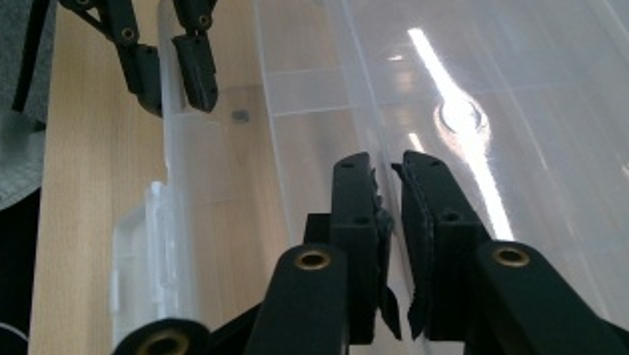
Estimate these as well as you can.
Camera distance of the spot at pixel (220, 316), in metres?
The camera is 0.259 metres from the spot at pixel (220, 316).
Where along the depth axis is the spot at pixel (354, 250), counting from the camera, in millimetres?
Roughly 77 millimetres.
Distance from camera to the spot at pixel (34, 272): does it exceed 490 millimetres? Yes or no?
No
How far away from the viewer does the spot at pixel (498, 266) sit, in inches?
The camera is 2.6 inches from the spot at pixel (498, 266).
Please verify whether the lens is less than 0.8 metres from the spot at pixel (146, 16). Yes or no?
Yes
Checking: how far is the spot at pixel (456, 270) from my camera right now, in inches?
Its depth is about 3.0 inches.
